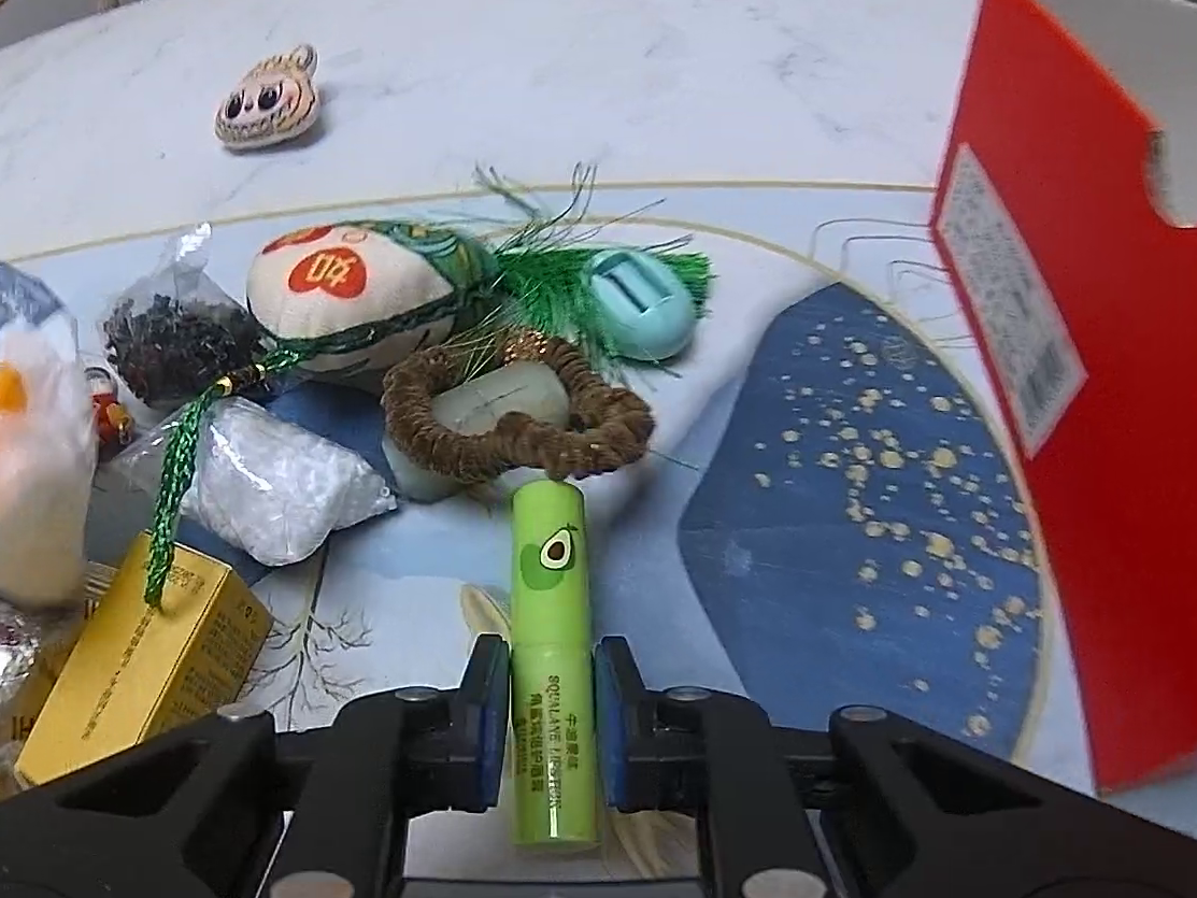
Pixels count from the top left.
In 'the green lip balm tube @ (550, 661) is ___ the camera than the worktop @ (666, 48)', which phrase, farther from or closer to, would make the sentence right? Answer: closer to
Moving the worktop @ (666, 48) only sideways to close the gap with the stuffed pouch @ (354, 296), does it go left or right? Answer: left
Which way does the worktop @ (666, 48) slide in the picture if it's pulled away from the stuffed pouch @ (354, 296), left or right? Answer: right
